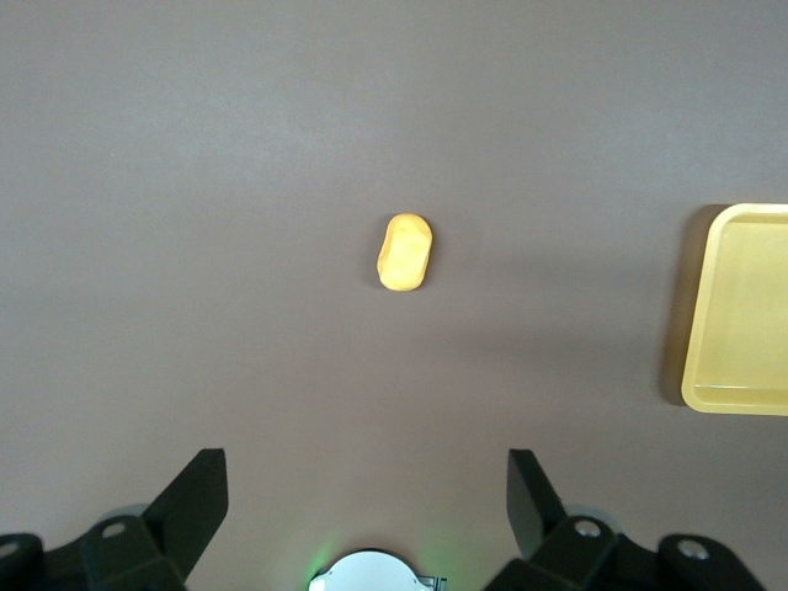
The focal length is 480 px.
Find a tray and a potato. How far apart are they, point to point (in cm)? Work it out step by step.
Tray: pixel (739, 309), depth ≈ 59.3 cm
Potato: pixel (405, 254), depth ≈ 56.4 cm
Difference in the image plane ≈ 42.4 cm
Depth difference = 59.3 - 56.4 = 2.9 cm
Straight-line distance = √(difference in the image plane² + depth difference²) = √(42.4² + 2.9²) = 42.5 cm
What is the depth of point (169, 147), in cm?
59.3
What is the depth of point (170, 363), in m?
0.66
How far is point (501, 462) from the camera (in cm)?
66.4
